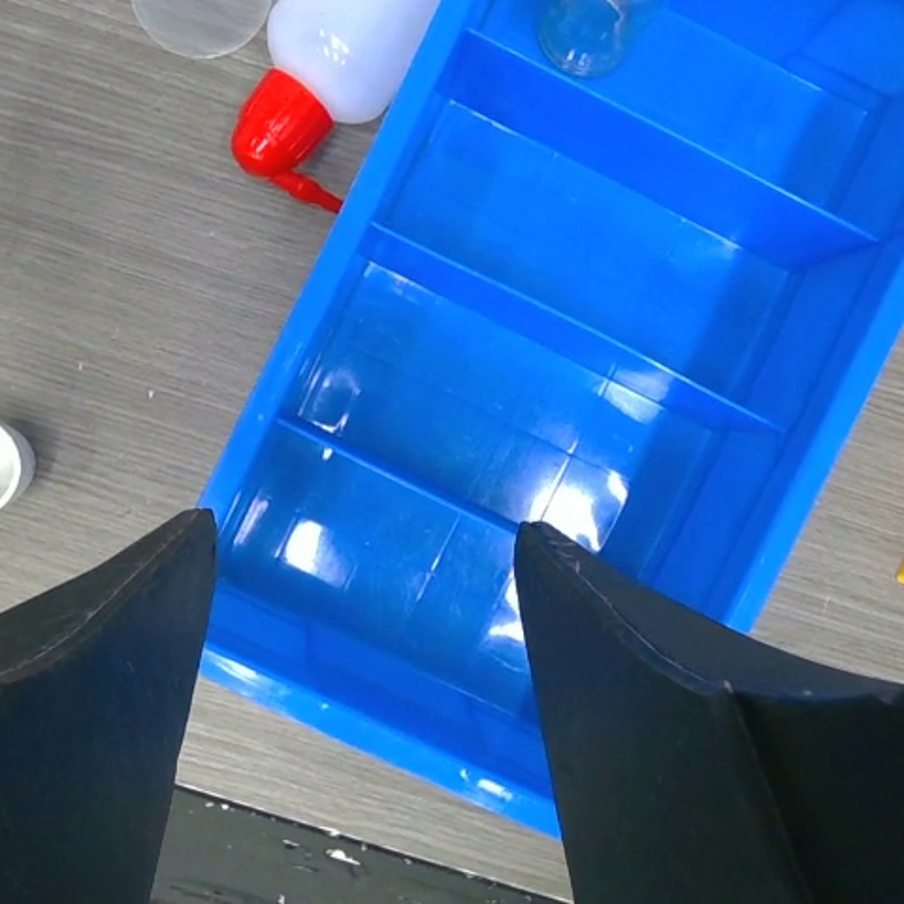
In this photo, is the gripper on the left or the right side of the bottle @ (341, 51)? Answer: Right
Tell me if the gripper is on the right or left side of the blue divided plastic bin @ (601, 309) as shown in the photo. Answer: Left
The bottle stays where it is. Does the blue divided plastic bin @ (601, 309) need to move up or down in the image to get there? Answer: Up
Does a forward translation of 12 inches carry the gripper's fingertips past the point level with the blue divided plastic bin @ (601, 309)? Answer: Yes
